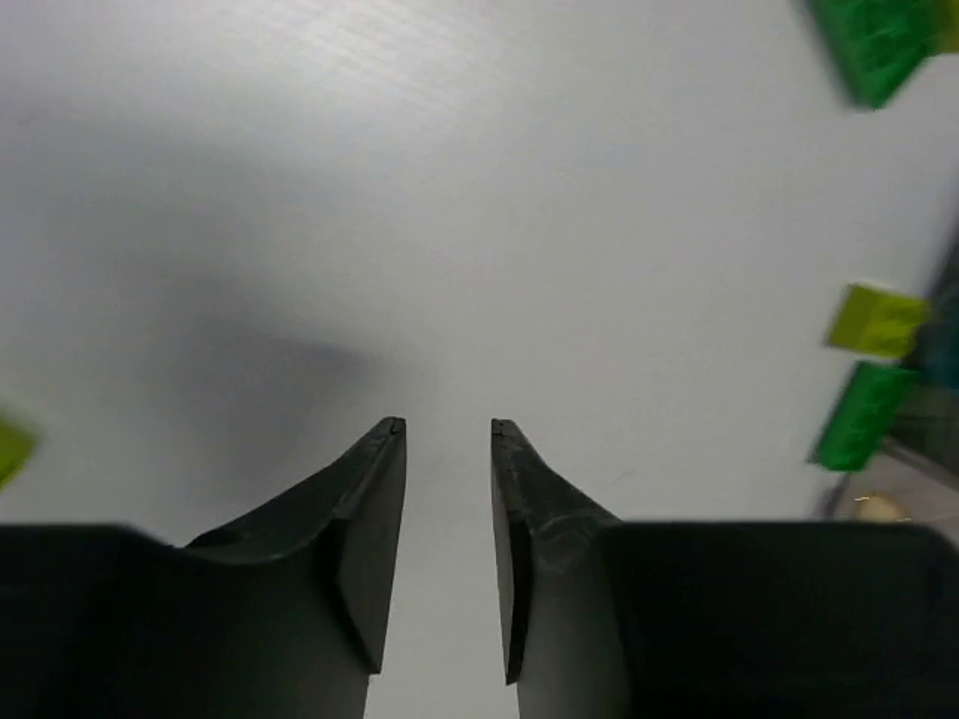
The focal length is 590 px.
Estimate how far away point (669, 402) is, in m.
0.28
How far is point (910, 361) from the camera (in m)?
0.32
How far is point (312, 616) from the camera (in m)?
0.06
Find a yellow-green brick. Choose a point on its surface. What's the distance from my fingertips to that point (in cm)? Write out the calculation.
Where the fingertips would meet: at (447, 431), depth ~ 14.9 cm
Yellow-green brick: at (880, 321), depth ~ 27.7 cm
Ahead = object depth - fingertip depth = 27.7 - 14.9 = 12.8 cm
Right of the fingertips ~ 20.2 cm
Down from the fingertips ~ -3.8 cm
Straight-line distance = sqrt(ahead**2 + right**2 + down**2) = sqrt(12.8**2 + 20.2**2 + (-3.8)**2) = 24.2 cm
